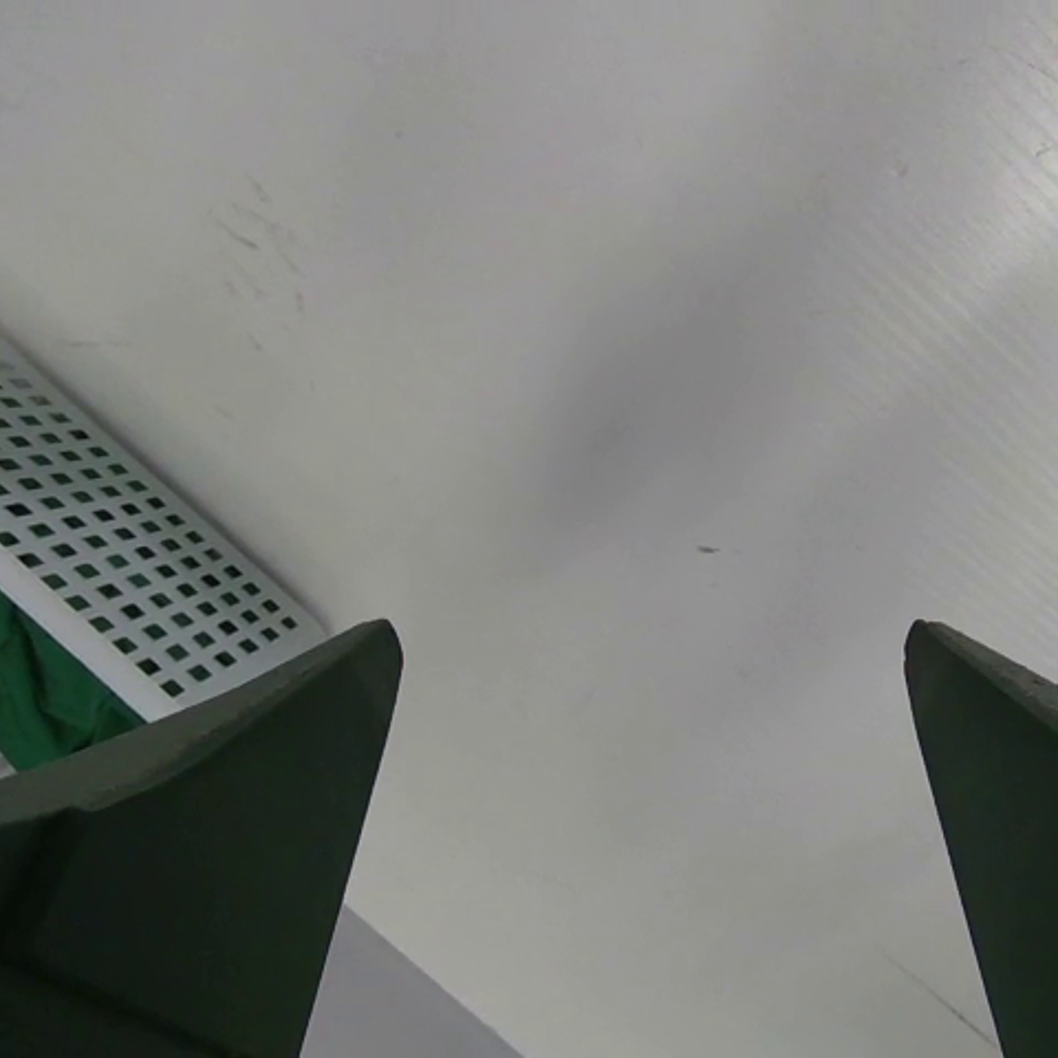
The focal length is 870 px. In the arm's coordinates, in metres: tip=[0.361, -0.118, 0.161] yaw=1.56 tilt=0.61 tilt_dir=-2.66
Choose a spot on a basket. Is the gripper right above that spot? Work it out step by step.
Basket: pixel (58, 516)
Spot straight below the gripper: (797, 444)
Offset right in the picture ≈ -0.249 m
Offset up in the picture ≈ -0.029 m
Picture right, in the arm's axes = (cos(yaw), sin(yaw)) = (cos(1.56), sin(1.56)) = (0.011, 1.000)
Picture up, in the arm's axes = (-sin(yaw), cos(yaw)) = (-1.000, 0.011)
Move = offset right × picture right + offset up × picture up = -0.249 × (0.011, 1.000) + (-0.029) × (-1.000, 0.011) = (0.026, -0.249) m
New position = tip + move = (0.361, -0.118) + (0.026, -0.249) = (0.387, -0.367) m
Length of the move = √(0.026² + (-0.249)²) = 0.250 m
Lined up (within 0.02 m)? 0.250 ≥ 0.02, so no
